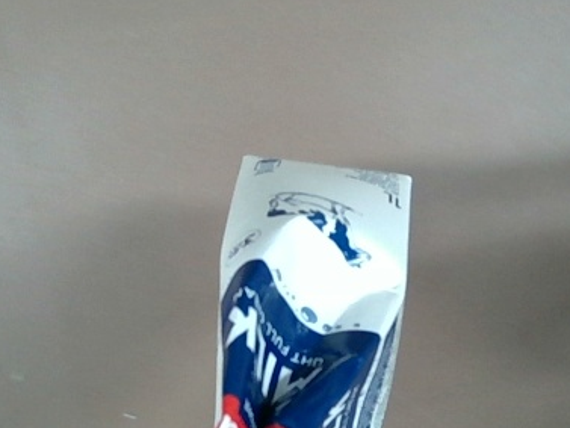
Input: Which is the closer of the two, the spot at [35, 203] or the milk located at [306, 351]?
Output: The milk located at [306, 351].
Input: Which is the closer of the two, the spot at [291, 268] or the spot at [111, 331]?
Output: The spot at [291, 268].
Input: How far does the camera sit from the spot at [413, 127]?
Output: 41.2 cm.
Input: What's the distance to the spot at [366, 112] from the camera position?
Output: 40.9 cm.
